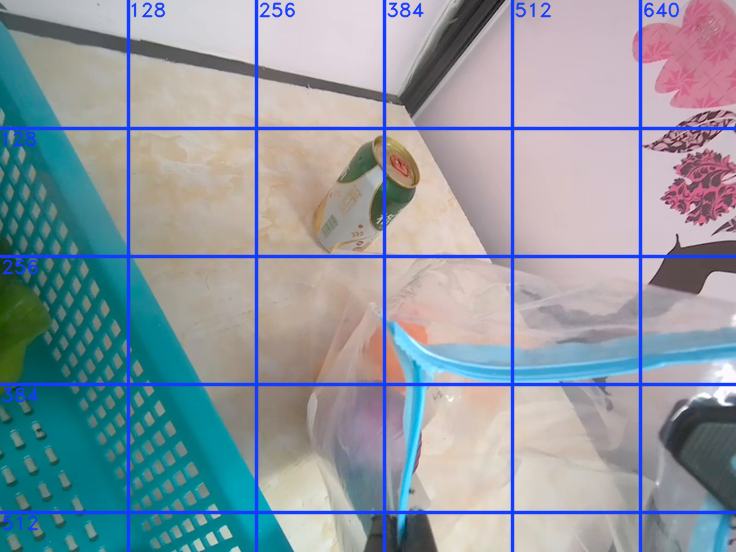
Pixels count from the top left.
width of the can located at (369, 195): 64 millimetres
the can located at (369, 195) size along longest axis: 119 millimetres
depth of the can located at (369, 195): 346 millimetres
